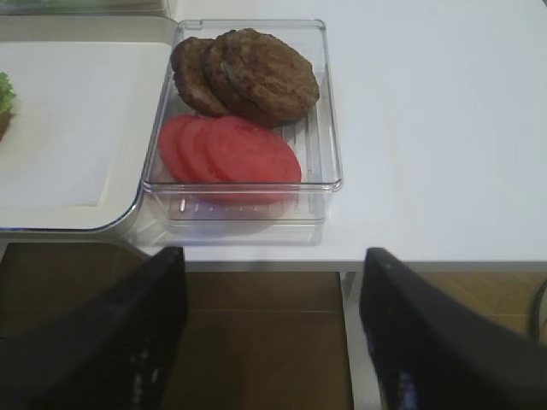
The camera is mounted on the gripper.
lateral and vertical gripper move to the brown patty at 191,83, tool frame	Left 6.5 centimeters, up 2.7 centimeters.
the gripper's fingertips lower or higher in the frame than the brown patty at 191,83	Lower.
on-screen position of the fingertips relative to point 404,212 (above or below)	Below.
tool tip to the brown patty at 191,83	24.3 centimeters.
